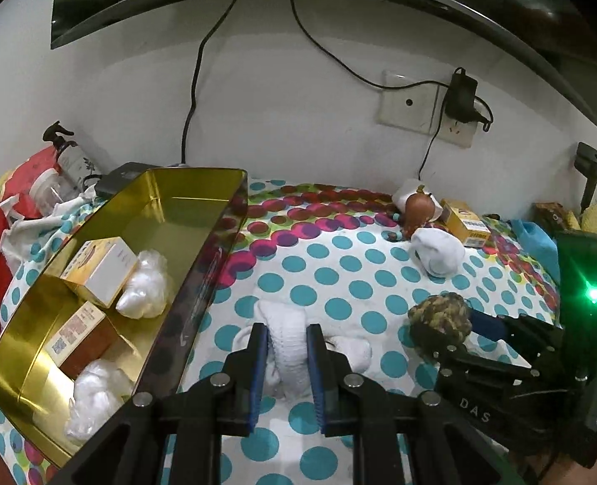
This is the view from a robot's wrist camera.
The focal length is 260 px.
> Which one's nearer, the rolled white sock located at (288, 341) or the gold tin box located at (190, 191)?
rolled white sock
> Out of the spot at pixel (105, 162) and the spot at pixel (190, 102), which is closer in?
spot at pixel (190, 102)
> Please determine whether the spot at pixel (175, 198) is closer to the camera than the spot at pixel (150, 304). True or false?
False.
> does the camera sit more than 180 millimeters from the spot at pixel (433, 185)
True or false?
True.
> Need the closer of the spot at pixel (454, 120) and the spot at pixel (452, 183) to the camera.
spot at pixel (454, 120)
> Estimate how far the rolled white sock located at (288, 341) lies from the gold tin box located at (190, 191) in the physical scene. (Unit: millimeters)
286
